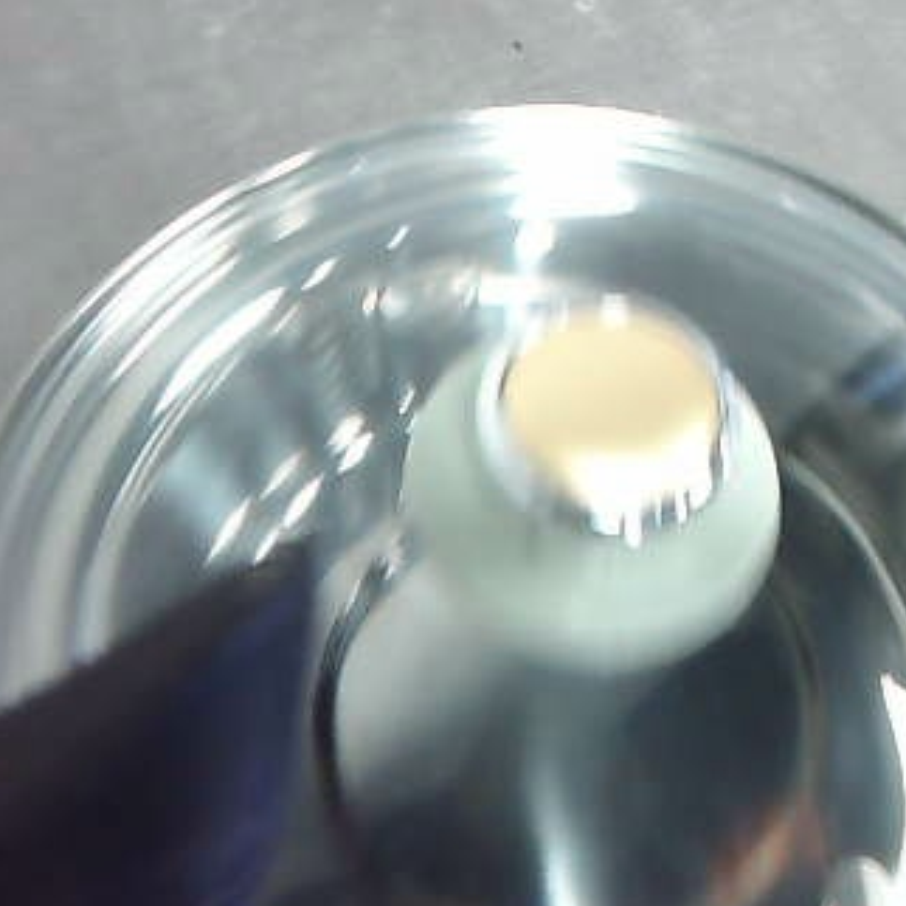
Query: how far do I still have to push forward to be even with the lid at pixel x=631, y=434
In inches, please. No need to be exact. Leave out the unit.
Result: 3
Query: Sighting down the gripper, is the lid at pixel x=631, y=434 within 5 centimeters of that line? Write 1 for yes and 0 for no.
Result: 1
